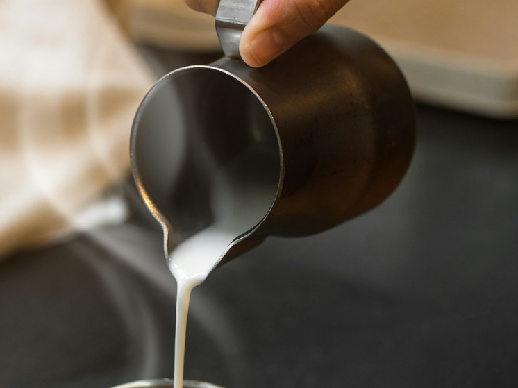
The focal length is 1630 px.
the glass cup rim @ (153, 383) distance from the stainless steel milk pitcher @ (273, 129): 104 mm
camera distance difference point (487, 329) vs point (262, 41): 279 mm
point (508, 387) to point (262, 41) straight line: 290 mm
the glass cup rim camera distance: 605 mm
